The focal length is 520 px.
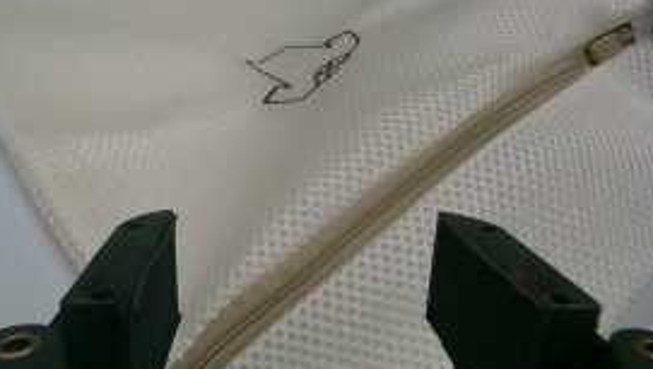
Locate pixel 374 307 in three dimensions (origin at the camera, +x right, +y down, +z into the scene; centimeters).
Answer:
(1.5, 3.9, 16.6)

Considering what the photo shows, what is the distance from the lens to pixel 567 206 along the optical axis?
208mm

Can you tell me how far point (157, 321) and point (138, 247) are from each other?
0.042 feet

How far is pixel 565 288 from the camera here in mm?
78

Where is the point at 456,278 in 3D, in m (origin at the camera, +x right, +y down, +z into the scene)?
(0.023, 0.017, 0.095)

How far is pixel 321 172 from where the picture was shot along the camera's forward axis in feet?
0.643

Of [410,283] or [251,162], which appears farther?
[251,162]

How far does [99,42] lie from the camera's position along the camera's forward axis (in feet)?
0.966

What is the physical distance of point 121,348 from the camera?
66 mm

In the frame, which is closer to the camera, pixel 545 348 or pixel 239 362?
pixel 545 348

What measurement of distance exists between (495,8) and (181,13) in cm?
19.0

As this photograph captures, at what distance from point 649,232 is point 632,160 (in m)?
0.032

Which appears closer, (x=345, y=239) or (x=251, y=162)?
(x=345, y=239)

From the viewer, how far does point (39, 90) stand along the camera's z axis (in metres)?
0.248

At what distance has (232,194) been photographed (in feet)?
0.717

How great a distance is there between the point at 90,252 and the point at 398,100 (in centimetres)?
13.7

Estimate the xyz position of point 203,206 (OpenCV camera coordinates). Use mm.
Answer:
(-51, 9, 211)

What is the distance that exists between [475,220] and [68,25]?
0.288 m

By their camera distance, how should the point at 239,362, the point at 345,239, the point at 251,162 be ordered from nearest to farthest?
1. the point at 239,362
2. the point at 345,239
3. the point at 251,162

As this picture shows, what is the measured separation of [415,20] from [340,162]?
0.130 metres

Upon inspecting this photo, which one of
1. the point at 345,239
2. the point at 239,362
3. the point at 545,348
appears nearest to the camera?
the point at 545,348

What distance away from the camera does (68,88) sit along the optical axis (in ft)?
0.839

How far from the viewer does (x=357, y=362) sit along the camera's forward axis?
6.16 inches
